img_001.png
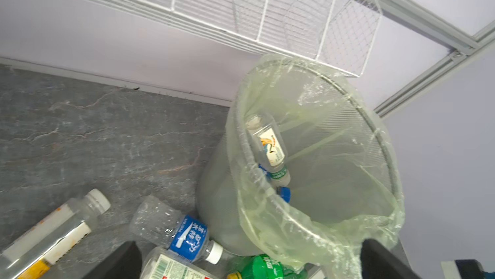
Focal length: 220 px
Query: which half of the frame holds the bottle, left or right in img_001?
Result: left
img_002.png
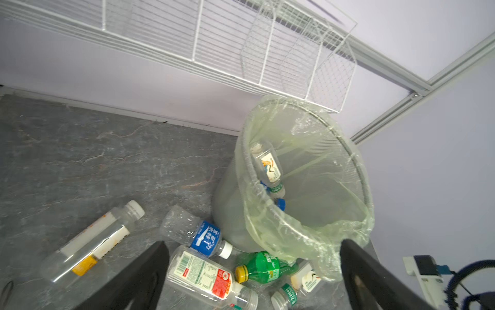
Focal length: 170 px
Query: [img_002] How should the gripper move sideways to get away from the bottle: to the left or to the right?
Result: right
